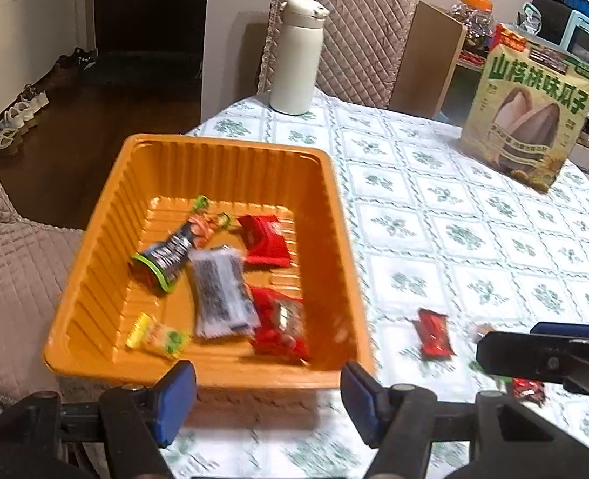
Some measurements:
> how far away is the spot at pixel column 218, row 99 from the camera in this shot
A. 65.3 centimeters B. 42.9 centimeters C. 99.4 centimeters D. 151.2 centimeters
D.
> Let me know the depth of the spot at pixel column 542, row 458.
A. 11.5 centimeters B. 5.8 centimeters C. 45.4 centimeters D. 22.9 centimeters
B.
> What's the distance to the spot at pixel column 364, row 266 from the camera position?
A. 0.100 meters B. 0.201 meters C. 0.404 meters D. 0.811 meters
C.
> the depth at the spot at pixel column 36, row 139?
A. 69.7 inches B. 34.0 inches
A.
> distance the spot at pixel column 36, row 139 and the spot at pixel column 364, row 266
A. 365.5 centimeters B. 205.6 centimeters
B.
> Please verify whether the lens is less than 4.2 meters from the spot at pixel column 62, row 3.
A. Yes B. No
A.
